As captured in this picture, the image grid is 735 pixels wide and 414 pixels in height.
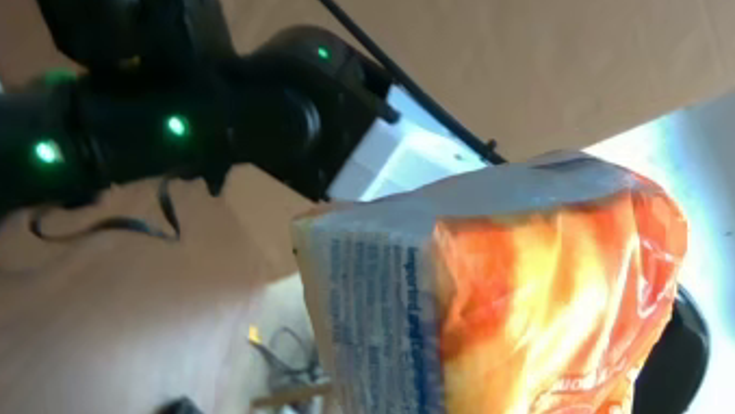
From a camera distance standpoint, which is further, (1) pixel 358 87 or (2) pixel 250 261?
(2) pixel 250 261

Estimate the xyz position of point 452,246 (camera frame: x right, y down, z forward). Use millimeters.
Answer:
(8, 4, 65)

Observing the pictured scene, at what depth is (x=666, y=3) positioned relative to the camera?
0.82m

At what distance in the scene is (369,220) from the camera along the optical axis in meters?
0.07

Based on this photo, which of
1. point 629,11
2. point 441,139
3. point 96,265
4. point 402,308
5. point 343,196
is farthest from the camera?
point 629,11

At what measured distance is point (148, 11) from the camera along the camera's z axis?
326 mm

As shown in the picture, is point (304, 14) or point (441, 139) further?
point (304, 14)

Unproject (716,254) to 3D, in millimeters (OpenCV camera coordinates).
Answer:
(1969, 260, 3750)

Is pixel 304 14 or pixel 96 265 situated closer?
pixel 96 265

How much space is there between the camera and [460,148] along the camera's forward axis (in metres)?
0.37

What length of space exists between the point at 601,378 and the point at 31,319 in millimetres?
596

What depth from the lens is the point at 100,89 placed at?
0.35 meters

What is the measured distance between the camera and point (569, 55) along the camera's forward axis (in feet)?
2.77

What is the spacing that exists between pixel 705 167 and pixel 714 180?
0.09 metres

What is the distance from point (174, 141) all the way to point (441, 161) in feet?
0.41

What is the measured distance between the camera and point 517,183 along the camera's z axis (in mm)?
86

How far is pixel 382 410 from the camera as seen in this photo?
0.07m

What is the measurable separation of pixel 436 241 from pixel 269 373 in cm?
86.2

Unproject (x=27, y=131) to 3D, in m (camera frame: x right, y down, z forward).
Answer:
(-0.152, -0.033, 0.345)

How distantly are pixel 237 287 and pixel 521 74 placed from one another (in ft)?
1.45

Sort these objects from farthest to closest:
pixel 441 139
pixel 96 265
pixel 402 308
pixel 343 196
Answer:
pixel 96 265
pixel 441 139
pixel 343 196
pixel 402 308

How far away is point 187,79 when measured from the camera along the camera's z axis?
339 mm

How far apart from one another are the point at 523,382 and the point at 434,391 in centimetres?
1.1
